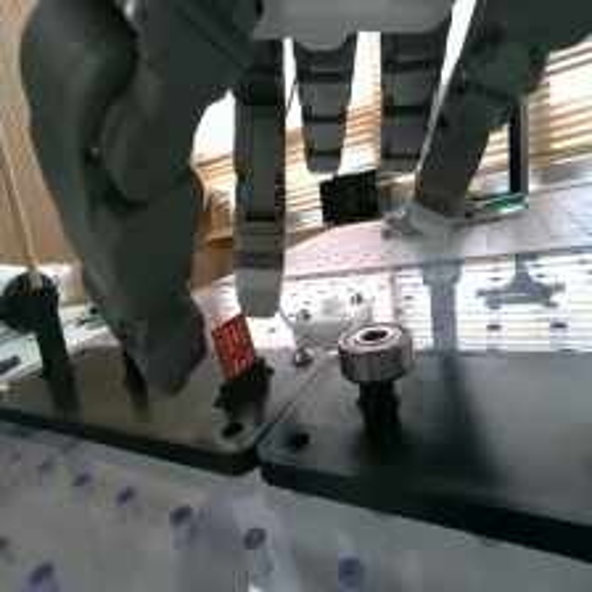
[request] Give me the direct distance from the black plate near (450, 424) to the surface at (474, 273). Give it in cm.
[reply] distance from the black plate near (450, 424) to the surface at (474, 273) is roughly 18.2 cm
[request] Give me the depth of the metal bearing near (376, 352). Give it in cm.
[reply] The metal bearing near (376, 352) has a depth from the camera of 10.8 cm.
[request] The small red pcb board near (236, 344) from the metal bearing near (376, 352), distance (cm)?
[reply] The actual distance between the small red pcb board near (236, 344) and the metal bearing near (376, 352) is close to 6.3 cm.
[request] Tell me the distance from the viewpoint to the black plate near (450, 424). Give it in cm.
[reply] The distance from the camera to the black plate near (450, 424) is 10.1 cm.
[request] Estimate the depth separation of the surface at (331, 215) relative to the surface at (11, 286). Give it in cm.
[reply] The depth of the surface at (331, 215) minus the depth of the surface at (11, 286) comes out to 182.9 cm.
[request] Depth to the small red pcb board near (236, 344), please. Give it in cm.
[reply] The small red pcb board near (236, 344) appears at a camera distance of 14.8 cm.
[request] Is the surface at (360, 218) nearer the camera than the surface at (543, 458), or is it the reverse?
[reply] In this photo, of the surface at (360, 218) and the surface at (543, 458), the one closer to the camera is the surface at (543, 458).
